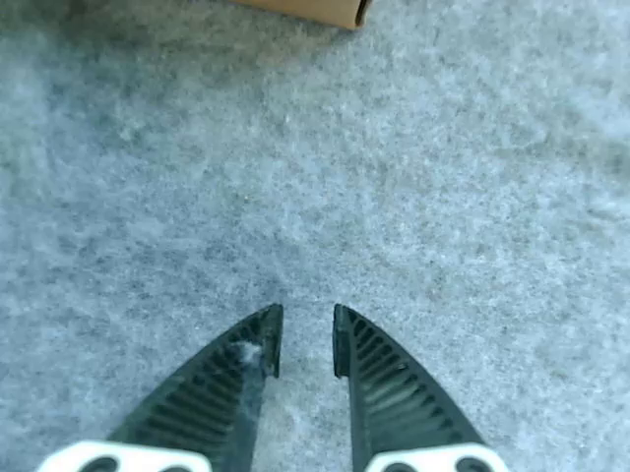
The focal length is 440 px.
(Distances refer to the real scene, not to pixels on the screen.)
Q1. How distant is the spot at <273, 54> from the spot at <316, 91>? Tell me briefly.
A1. 1.8 cm or so.

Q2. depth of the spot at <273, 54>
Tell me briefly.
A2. Roughly 13.8 cm from the viewpoint.

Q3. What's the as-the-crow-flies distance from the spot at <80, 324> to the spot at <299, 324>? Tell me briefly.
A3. Close to 6.1 cm.

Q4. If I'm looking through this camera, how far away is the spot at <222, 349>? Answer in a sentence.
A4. The camera is 9.8 cm from the spot at <222, 349>.

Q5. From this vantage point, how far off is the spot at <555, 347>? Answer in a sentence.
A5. It's roughly 13.7 cm from the lens.

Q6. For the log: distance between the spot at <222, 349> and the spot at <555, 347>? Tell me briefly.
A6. 10.2 cm

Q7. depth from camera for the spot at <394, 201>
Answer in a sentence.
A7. The depth is 13.7 cm.

